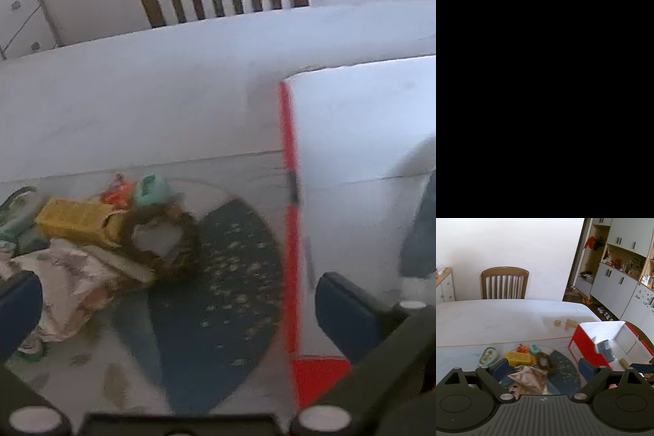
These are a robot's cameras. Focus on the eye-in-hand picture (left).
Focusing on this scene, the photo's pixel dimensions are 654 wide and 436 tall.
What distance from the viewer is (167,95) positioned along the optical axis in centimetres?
55.0

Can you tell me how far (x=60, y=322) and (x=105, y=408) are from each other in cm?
6.7

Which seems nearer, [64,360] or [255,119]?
[64,360]

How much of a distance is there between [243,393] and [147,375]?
68mm

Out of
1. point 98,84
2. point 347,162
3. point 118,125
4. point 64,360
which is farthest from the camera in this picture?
point 98,84

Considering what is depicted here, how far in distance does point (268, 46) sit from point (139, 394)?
433 mm

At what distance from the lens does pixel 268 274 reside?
35.9 centimetres

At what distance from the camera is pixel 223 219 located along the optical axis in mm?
406

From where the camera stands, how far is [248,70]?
1.801ft

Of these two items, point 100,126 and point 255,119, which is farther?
point 100,126

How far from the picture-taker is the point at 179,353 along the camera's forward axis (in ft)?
1.085

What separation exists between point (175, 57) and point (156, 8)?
712mm

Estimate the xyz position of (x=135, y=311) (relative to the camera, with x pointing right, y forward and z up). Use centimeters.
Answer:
(-6.1, 36.3, -7.1)

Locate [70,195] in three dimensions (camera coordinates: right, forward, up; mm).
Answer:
(-146, 471, 21)

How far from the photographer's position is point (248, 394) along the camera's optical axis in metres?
0.300

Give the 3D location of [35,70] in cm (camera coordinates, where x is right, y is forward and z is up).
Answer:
(-27.9, 68.9, 22.2)

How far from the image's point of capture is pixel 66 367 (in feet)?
1.115

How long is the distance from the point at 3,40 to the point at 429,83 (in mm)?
1117

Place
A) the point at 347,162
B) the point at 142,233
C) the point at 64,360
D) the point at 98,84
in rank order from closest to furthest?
the point at 64,360 < the point at 347,162 < the point at 142,233 < the point at 98,84

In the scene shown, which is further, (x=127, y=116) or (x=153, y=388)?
(x=127, y=116)

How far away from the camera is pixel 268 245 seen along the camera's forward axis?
14.87 inches

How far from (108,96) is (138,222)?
253mm

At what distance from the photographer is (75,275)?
343 millimetres
